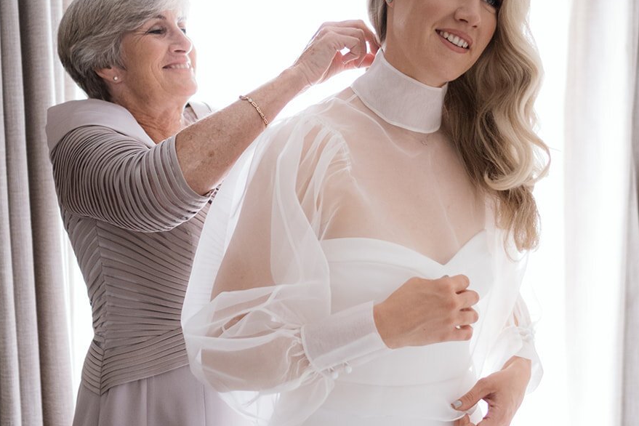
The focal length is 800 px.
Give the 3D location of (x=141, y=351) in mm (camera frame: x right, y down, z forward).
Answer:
(-330, 257, 1518)

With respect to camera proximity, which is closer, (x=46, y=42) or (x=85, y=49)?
(x=85, y=49)

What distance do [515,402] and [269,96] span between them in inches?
26.9

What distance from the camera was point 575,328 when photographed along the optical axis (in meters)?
2.61

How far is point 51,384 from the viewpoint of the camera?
201cm

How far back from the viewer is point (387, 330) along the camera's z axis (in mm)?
1148

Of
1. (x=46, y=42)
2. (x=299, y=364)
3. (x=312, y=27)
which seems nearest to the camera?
(x=299, y=364)

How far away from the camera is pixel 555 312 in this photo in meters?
2.68

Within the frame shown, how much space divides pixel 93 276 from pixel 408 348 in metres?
0.63

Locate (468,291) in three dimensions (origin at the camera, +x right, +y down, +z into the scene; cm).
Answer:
(22, 12, 118)

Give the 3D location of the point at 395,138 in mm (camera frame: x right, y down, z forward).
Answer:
(132, -130, 1389)

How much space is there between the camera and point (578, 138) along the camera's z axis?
2.56 metres

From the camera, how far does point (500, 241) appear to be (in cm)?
145

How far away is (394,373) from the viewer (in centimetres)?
131

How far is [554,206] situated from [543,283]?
0.86ft

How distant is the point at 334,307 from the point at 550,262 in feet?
5.27

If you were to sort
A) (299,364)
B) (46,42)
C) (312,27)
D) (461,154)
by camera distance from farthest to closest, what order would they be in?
1. (312,27)
2. (46,42)
3. (461,154)
4. (299,364)

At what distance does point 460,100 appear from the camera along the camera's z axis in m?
1.51

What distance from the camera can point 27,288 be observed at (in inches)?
76.9

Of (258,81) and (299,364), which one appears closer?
(299,364)

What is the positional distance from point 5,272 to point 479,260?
3.72 ft

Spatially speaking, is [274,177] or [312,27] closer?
[274,177]

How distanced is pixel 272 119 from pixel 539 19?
59.3 inches
